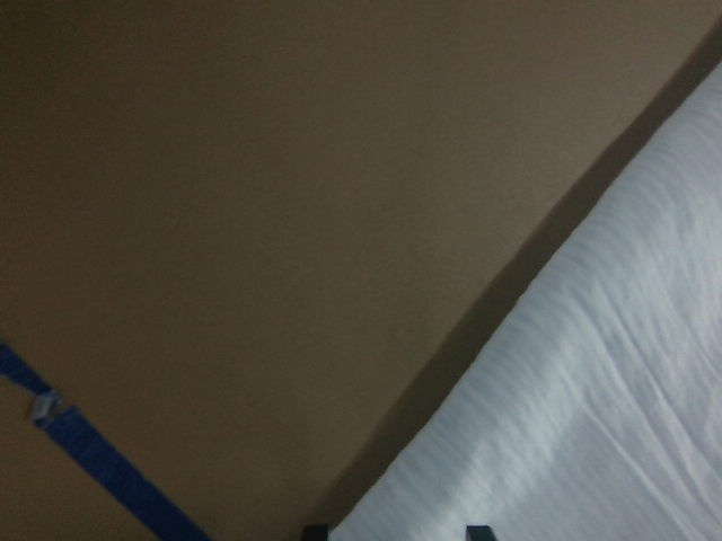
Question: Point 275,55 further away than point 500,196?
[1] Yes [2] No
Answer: 2

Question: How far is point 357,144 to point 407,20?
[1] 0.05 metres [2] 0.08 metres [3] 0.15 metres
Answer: 1

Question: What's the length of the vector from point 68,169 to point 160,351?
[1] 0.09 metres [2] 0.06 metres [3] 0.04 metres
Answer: 2

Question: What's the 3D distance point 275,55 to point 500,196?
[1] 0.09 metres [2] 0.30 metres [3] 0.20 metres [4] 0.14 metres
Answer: 1

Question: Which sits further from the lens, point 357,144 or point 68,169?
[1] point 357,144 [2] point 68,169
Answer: 1

